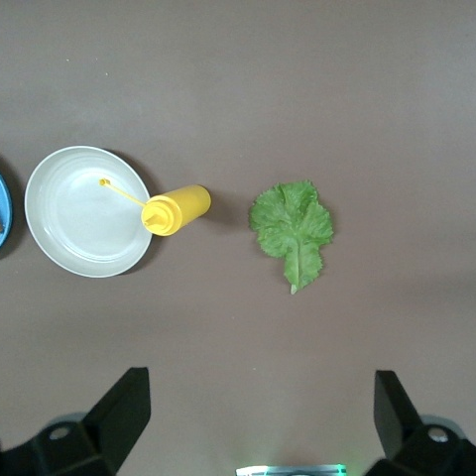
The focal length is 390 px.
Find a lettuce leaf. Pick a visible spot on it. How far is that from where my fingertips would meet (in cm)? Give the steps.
Where the fingertips would meet: pixel (265, 379), depth ≈ 16.4 cm
Lettuce leaf: pixel (290, 220), depth ≈ 56.6 cm
Forward = object depth − fingertip depth = 56.6 − 16.4 = 40.2 cm
Right of the fingertips ≈ 0.9 cm
Down from the fingertips ≈ -8.8 cm
Straight-line distance = √(forward² + right² + down²) = √(40.2² + 0.9² + (-8.8)²) = 41.2 cm
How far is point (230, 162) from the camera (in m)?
0.565
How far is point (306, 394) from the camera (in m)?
0.644
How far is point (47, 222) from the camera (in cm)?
58.8
